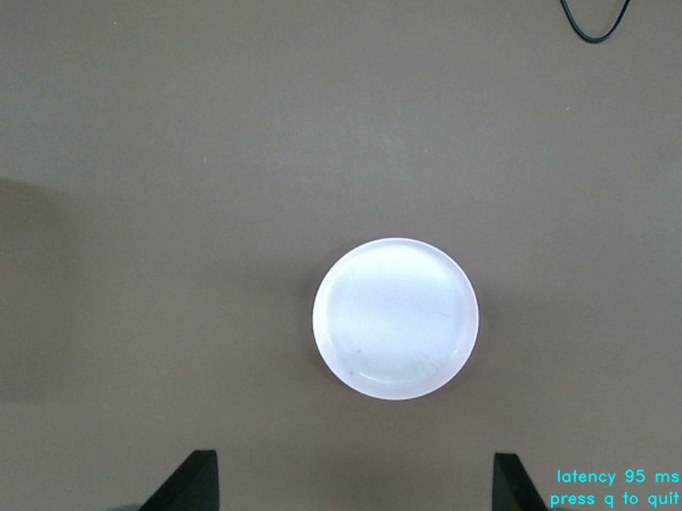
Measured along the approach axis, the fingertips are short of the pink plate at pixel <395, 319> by 37 centimetres.
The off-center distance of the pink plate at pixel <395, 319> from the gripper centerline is 2 centimetres right.
